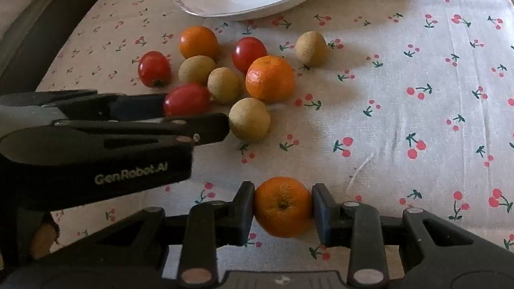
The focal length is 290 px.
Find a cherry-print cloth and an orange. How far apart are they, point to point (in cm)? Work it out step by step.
Cherry-print cloth: at (439, 103), depth ≈ 18.4 cm
Orange: at (282, 204), depth ≈ 13.1 cm
Offset in the image plane ≈ 12.1 cm
Depth offset = 18.4 − 13.1 = 5.3 cm
Straight-line distance = √(offset in the image plane² + depth offset²) = √(12.1² + 5.3²) = 13.2 cm
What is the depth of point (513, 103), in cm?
16.6
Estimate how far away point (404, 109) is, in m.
0.188
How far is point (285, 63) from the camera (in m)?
0.202
